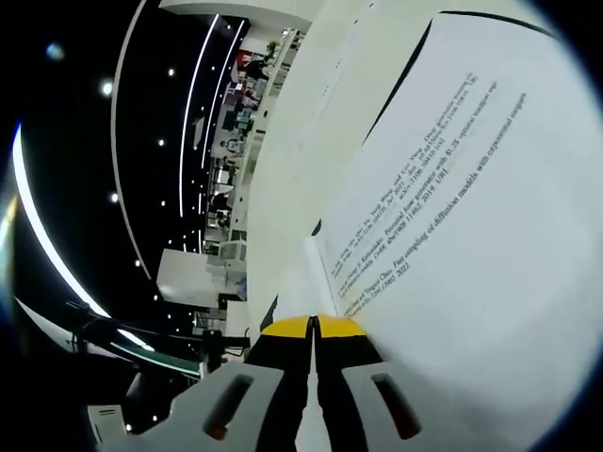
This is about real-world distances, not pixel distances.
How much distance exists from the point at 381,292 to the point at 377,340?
2.3 cm

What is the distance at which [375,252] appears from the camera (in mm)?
88

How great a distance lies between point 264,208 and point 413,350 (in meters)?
0.43

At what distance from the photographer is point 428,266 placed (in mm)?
60

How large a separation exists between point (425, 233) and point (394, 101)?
0.07m

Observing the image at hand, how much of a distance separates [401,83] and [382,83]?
0.96 inches

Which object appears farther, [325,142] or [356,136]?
[325,142]

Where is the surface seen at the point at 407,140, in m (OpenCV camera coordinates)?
(0.044, -0.040, 0.075)

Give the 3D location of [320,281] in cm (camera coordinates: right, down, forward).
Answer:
(0.8, 3.5, 13.4)

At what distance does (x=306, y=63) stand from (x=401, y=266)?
0.47 metres

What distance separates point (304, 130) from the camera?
10.02 inches

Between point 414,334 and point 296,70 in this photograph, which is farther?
point 296,70

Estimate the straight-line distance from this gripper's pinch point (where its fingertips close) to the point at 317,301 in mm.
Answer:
14

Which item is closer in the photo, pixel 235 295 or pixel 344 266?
pixel 344 266

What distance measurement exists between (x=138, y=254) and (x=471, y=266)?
432.2cm

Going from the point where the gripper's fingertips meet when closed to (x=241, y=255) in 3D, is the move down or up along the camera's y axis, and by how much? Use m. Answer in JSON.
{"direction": "down", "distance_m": 0.356}

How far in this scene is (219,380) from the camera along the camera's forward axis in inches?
1.75

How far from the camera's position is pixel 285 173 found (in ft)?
1.03

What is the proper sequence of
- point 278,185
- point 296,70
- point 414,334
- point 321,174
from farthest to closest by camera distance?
1. point 296,70
2. point 278,185
3. point 321,174
4. point 414,334

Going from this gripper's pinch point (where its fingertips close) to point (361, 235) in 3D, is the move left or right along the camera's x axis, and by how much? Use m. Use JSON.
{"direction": "right", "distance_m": 0.023}

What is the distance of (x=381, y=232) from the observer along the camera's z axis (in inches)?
3.39

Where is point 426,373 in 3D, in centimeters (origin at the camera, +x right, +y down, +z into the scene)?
(4.2, 5.2, 4.9)

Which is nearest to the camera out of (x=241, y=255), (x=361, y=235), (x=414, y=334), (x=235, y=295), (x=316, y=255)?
(x=414, y=334)

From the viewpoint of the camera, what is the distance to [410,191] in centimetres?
7.2

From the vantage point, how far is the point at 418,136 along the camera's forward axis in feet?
0.23

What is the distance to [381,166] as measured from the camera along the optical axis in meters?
0.09

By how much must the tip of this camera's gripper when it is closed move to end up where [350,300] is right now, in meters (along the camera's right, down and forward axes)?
(0.018, -0.024, -0.026)
